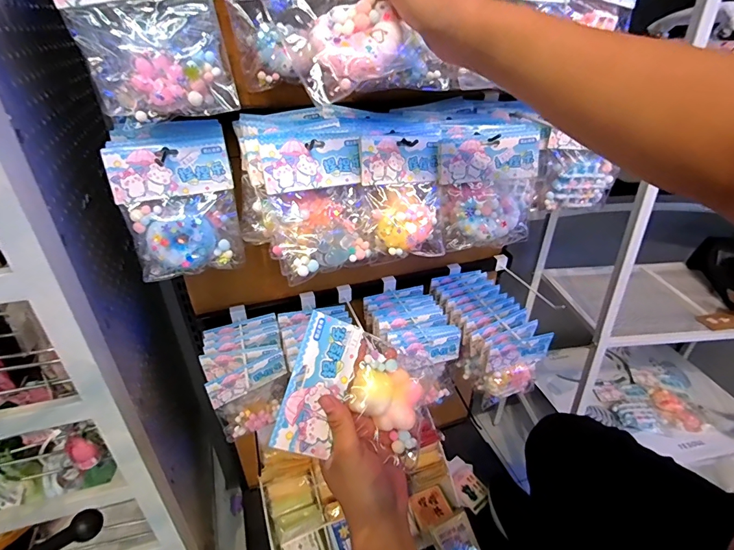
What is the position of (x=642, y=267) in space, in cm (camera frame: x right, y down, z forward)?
(70.7, -1.9, 101.4)

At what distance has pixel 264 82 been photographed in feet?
1.70

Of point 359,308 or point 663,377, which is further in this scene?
point 663,377

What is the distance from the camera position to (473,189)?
0.54m

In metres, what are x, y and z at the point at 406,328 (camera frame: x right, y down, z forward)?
(0.071, 0.096, 0.706)

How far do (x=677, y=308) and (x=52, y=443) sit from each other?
1212mm

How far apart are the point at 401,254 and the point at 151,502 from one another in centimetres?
49.1

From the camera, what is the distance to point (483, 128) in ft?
1.78

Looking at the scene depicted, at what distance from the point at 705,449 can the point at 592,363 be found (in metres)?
0.38

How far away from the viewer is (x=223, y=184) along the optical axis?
1.573ft

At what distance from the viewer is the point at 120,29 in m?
0.35

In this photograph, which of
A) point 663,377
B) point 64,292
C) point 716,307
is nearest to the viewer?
point 64,292

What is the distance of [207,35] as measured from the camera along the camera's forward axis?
15.09 inches

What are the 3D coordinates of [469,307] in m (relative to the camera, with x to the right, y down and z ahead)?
(0.198, 0.063, 0.762)

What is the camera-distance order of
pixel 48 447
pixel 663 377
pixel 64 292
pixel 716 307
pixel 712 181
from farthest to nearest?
pixel 663 377, pixel 716 307, pixel 48 447, pixel 64 292, pixel 712 181

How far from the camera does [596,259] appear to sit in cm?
97.2

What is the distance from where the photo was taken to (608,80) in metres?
0.31

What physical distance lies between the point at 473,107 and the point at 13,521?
0.83 meters

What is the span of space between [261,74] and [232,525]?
104.4cm

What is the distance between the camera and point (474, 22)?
325 millimetres

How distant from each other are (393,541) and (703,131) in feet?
1.35

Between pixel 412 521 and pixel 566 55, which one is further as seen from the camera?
pixel 412 521
